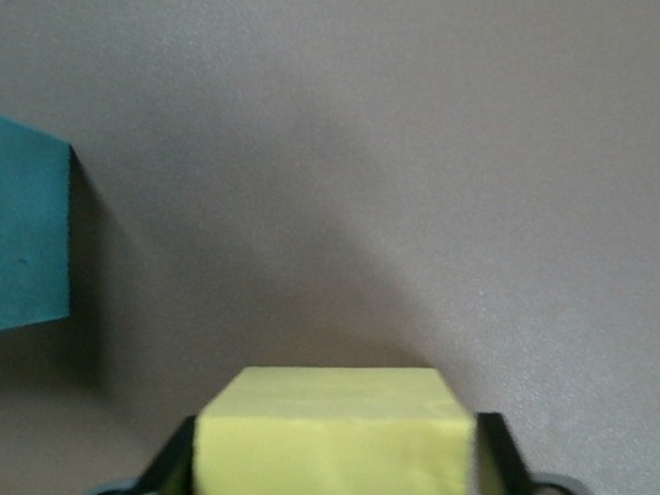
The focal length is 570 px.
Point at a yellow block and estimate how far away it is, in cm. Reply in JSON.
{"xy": [332, 470], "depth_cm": 11.5}
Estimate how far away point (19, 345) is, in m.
0.185
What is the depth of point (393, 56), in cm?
19.4
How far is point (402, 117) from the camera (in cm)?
19.3
